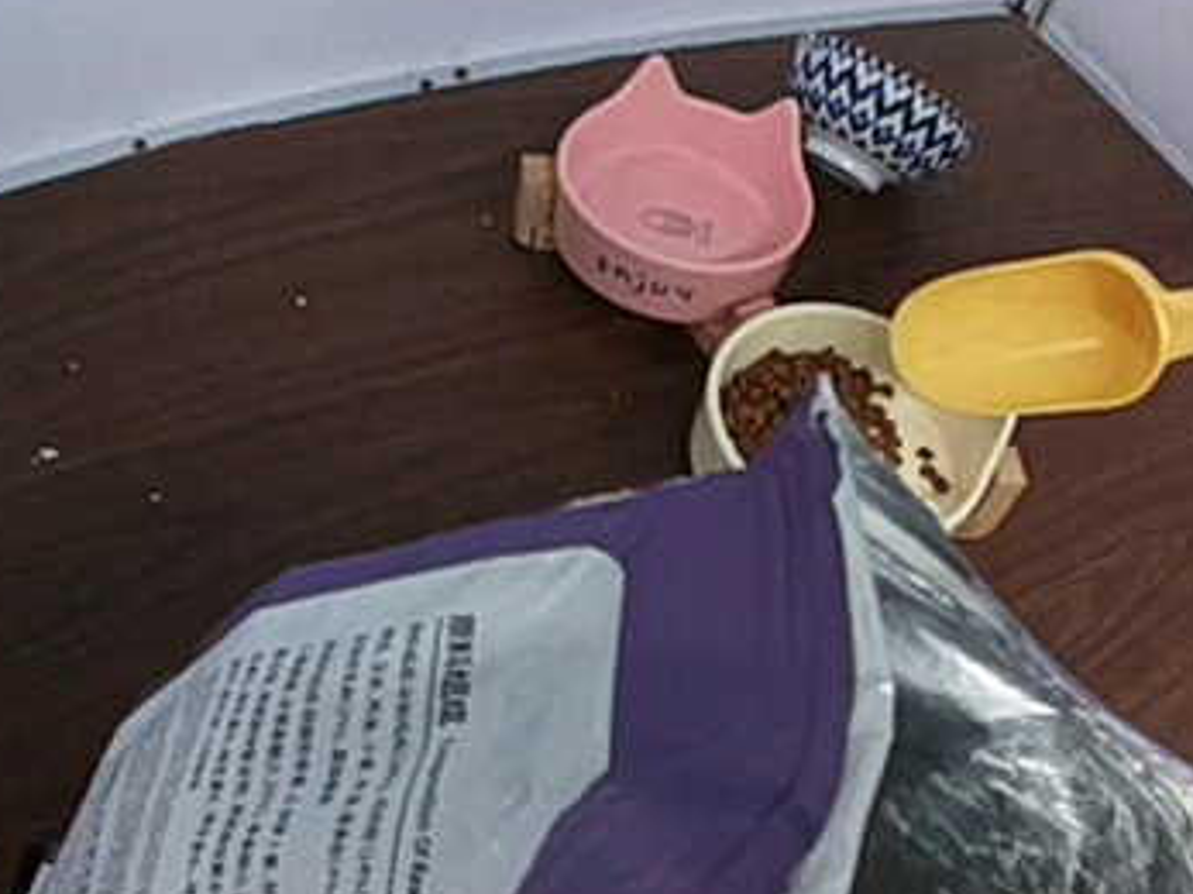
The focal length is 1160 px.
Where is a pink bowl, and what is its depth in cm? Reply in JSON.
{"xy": [685, 190], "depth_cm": 58.0}
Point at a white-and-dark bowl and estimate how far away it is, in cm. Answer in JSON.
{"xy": [881, 128], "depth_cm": 58.9}
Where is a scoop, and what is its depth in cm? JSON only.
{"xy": [1043, 335], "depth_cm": 43.2}
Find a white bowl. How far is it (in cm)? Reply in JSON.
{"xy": [967, 445], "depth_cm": 49.9}
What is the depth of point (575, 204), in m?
0.510
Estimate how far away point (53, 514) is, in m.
0.411
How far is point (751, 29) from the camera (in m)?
0.757
